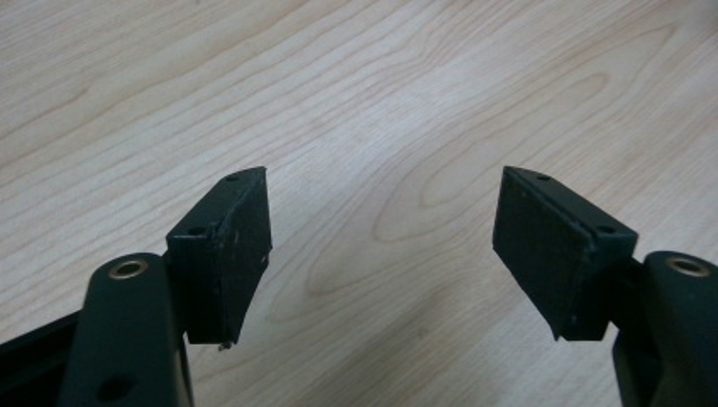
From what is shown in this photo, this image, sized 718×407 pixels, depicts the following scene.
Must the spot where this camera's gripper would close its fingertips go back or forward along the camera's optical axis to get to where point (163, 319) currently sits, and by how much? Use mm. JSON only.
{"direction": "back", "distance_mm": 55}

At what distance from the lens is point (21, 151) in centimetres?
14.4

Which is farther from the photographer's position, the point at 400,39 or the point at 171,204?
the point at 400,39

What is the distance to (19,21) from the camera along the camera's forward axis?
0.172 meters

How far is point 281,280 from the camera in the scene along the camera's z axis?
0.125 metres

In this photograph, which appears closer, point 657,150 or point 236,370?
point 236,370

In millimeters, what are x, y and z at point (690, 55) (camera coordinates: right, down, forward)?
(149, -66, 164)

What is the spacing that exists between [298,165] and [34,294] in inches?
3.91

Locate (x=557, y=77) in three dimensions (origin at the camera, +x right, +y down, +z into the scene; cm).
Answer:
(8.8, -5.5, 15.9)

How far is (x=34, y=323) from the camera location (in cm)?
11.9

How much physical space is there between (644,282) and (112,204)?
16.0 centimetres

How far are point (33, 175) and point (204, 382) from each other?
10.5cm

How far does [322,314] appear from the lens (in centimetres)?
12.1

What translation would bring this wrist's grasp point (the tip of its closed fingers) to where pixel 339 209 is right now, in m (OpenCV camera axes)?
(-0.017, -0.004, 0.023)

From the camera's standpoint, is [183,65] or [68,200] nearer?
[68,200]

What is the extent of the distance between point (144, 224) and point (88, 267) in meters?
0.022

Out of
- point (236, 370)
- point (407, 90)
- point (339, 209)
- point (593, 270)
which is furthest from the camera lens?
point (407, 90)

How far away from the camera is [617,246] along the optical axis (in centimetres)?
7.0

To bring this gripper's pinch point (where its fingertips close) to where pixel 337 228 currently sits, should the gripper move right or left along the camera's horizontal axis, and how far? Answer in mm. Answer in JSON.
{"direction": "left", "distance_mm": 18}

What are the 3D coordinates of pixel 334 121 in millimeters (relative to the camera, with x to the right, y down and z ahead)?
(-9, -33, 150)

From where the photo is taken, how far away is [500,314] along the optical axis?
0.121m

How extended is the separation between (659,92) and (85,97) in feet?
0.805

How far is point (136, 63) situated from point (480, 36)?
15.6cm

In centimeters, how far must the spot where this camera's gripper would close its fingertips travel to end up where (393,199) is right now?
2.6

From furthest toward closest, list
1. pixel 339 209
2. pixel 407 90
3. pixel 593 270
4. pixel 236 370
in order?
pixel 407 90 → pixel 339 209 → pixel 236 370 → pixel 593 270

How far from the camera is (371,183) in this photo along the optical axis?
0.457 ft

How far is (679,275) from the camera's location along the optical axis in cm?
6.4
